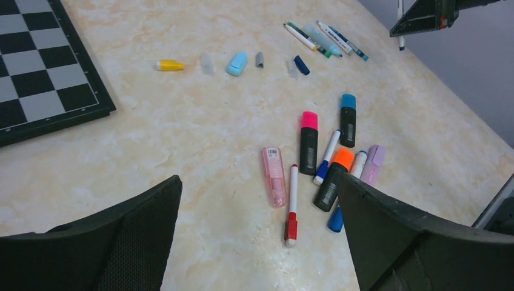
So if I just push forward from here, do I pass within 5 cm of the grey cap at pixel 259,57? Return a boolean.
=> False
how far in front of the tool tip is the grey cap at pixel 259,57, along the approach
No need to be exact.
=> 34 cm.
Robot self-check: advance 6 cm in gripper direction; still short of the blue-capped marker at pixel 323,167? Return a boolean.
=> True
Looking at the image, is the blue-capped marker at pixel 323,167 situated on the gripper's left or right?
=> Right.
